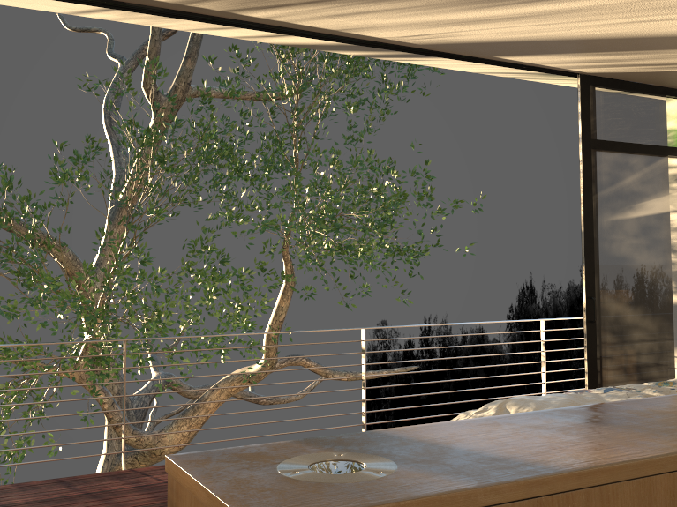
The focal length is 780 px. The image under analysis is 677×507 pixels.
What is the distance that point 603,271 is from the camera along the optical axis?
5.17 m

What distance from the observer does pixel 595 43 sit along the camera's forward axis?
3.91 meters

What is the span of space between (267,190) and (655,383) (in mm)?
5707

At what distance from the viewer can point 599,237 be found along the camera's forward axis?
5.16 meters

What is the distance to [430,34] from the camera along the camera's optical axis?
4.02m

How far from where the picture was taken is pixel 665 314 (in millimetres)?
5429

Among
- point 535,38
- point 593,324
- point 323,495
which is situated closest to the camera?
point 323,495

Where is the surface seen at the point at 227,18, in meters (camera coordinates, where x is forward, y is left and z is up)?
(3.98, 0.57, 1.21)

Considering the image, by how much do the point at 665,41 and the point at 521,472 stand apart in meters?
3.39

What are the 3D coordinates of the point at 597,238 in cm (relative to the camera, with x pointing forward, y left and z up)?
(515, -172, 10)

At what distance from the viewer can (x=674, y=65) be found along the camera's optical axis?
4451 mm

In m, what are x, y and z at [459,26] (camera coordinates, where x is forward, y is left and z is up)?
(3.71, -0.58, 1.10)

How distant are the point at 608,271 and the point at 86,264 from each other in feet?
14.2

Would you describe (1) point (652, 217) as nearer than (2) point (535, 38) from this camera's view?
No

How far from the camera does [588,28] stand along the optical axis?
353 centimetres

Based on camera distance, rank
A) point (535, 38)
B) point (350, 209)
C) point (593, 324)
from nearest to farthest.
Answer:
1. point (535, 38)
2. point (593, 324)
3. point (350, 209)

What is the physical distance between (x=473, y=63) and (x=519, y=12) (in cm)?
181

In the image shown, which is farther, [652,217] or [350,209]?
[350,209]

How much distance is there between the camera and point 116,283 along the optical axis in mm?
8340

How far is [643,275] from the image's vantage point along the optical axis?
17.5 feet

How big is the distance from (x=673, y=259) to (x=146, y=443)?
825 cm

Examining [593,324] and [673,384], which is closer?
[673,384]

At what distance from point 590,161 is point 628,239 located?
615mm
